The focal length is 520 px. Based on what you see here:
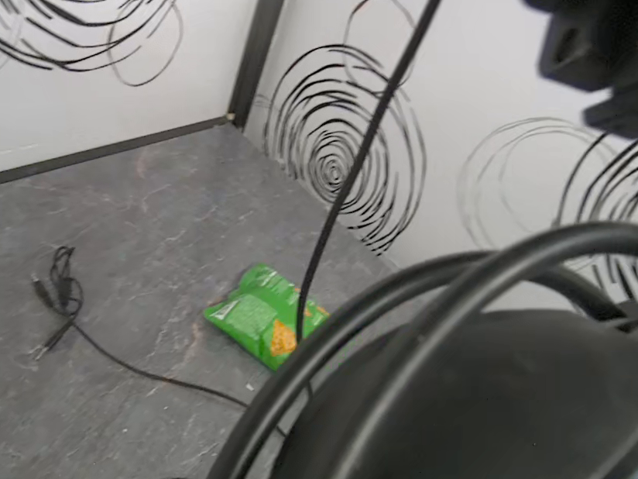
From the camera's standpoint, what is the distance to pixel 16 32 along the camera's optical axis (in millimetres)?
592

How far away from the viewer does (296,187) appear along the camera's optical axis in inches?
33.89

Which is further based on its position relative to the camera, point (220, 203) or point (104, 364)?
point (220, 203)

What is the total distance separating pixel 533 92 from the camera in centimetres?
70.6

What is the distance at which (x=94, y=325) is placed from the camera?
20.63 inches

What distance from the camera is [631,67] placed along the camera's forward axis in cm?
13.4

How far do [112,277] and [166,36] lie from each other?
0.36m

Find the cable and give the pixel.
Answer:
(375, 119)

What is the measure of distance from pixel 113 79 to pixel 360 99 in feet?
1.19

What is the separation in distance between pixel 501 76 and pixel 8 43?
0.59 meters

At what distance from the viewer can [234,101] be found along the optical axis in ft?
3.12

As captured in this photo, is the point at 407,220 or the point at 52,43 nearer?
the point at 52,43

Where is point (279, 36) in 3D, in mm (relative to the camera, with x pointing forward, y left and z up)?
(900, 72, 301)

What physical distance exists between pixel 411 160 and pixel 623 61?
690 millimetres

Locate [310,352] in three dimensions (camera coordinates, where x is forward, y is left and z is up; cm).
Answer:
(10.4, 0.2, -2.2)

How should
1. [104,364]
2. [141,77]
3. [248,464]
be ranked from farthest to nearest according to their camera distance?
[141,77] → [104,364] → [248,464]

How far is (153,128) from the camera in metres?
0.83

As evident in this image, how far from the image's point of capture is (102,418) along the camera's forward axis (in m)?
0.46
